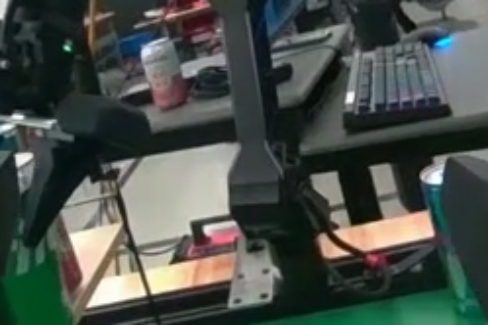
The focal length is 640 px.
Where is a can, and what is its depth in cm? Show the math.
Pixel: (161, 65)
Edge pixels: (154, 42), (174, 106)
Size in pixels = sqrt((174 - 154)^2 + (106 - 42)^2) = 67 px
Physical size: about 12.1 cm
Depth = focal length * physical size / size in pixels = 640 * 12.1 / 67 = 115.6 cm
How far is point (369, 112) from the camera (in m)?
0.95
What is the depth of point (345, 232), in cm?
78.4
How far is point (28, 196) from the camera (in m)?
0.42
